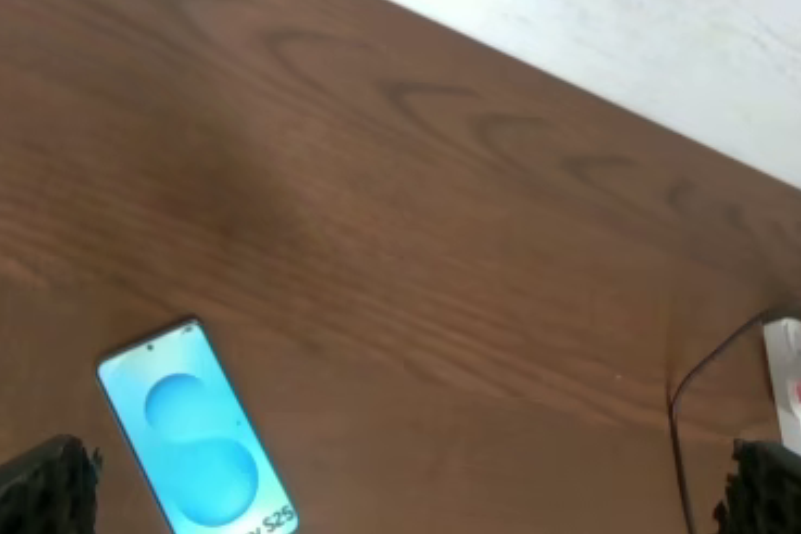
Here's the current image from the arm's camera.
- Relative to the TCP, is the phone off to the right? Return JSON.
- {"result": false}
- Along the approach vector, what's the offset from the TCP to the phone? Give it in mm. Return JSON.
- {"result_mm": 262}
